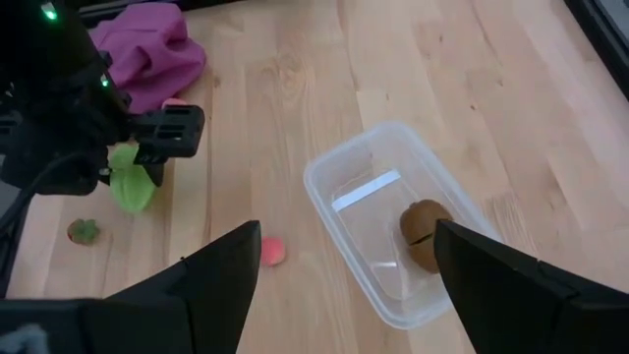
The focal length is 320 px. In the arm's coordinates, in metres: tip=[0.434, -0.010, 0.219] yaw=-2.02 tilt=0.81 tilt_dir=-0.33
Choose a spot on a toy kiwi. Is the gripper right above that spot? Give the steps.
Toy kiwi: pixel (420, 216)
Where the gripper would land: (355, 296)
Offset right in the image ≈ 0.062 m
Offset up in the image ≈ 0.063 m
Image right, in the arm's axes = (cos(yaw), sin(yaw)) = (cos(-2.02), sin(-2.02)) = (-0.434, -0.901)
Image up, in the arm's axes = (-sin(yaw), cos(yaw)) = (0.901, -0.434)
Move = offset right · image right + offset up · image up = 0.062 · (-0.434, -0.901) + 0.063 · (0.901, -0.434) = (0.030, -0.083) m
Target = tip + move = (0.434, -0.010) + (0.030, -0.083) = (0.464, -0.093) m
Distance to move = √(0.030² + (-0.083)²) = 0.088 m
Lined up (within 0.02 m)? 0.088 ≥ 0.02, so no
